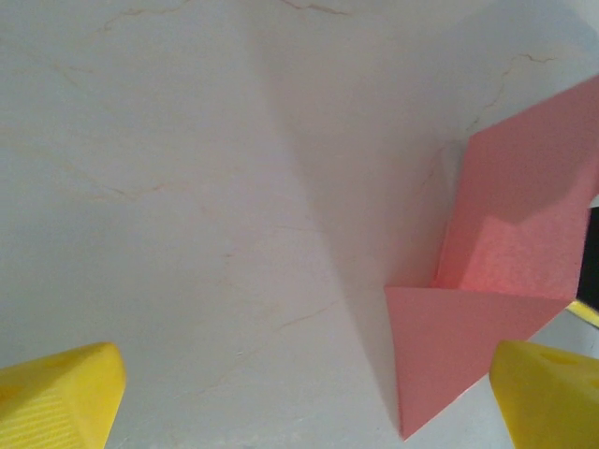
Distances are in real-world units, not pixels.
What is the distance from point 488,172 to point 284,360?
0.161m

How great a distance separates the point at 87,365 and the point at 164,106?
0.360 ft

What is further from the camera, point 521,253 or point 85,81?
point 521,253

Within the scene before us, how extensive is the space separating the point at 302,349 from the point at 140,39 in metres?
0.158

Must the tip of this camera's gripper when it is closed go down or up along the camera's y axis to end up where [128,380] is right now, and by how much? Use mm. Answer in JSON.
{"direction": "down", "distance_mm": 27}

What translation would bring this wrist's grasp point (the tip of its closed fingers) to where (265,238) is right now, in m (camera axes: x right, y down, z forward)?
(-0.018, -0.028, 0.083)

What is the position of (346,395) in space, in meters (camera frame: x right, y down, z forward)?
(0.025, 0.093, 0.199)

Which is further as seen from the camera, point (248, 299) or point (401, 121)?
point (401, 121)

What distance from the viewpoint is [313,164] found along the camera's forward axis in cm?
19.1

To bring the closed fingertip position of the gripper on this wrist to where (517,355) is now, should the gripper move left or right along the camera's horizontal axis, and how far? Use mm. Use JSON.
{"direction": "right", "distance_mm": 48}

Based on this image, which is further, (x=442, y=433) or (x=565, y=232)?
(x=442, y=433)

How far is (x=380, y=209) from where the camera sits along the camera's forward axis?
213 mm

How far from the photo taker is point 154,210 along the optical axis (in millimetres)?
151

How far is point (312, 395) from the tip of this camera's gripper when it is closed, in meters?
0.108

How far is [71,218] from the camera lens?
137mm

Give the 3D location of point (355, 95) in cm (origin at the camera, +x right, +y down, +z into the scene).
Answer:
(3.1, -7.2, 20.5)

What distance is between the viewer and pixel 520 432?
8.2 cm

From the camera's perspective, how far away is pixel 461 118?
0.252 metres

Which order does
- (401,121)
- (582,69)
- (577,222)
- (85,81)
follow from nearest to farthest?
(85,81), (577,222), (401,121), (582,69)

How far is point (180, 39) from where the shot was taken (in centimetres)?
15.7

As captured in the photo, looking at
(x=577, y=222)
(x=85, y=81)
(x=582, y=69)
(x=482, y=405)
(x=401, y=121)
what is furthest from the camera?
(x=582, y=69)

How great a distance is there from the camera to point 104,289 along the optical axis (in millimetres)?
142

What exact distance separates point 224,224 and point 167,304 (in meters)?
0.042

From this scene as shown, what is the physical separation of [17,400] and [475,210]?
0.224 metres

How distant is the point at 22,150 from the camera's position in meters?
0.129

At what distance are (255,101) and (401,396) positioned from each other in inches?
7.24

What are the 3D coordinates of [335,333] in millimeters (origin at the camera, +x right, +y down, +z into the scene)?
(19, 58, 196)
